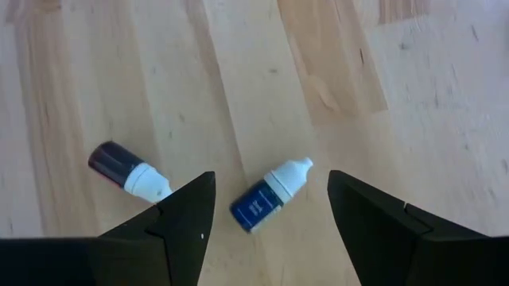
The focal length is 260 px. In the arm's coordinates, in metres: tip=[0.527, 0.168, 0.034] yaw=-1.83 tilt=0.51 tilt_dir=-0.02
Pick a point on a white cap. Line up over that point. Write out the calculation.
White cap: at (285, 179)
Where the gripper would land: (279, 184)
Error right in the picture: about 0.003 m
Error up in the picture: about 0.003 m
Picture right, in the arm's axes = (cos(yaw), sin(yaw)) = (cos(-1.83), sin(-1.83)) = (-0.256, -0.967)
Picture up, in the arm's axes = (-sin(yaw), cos(yaw)) = (0.967, -0.256)
Move = error right * picture right + error up * picture up = 0.003 * (-0.256, -0.967) + 0.003 * (0.967, -0.256) = (0.002, -0.004) m
Target = tip + move = (0.527, 0.168) + (0.002, -0.004) = (0.529, 0.164) m
Length of the move = sqrt(0.002^2 + (-0.004)^2) = 0.004 m
Lined up already (within 0.02 m)? 0.004 < 0.02, so yes
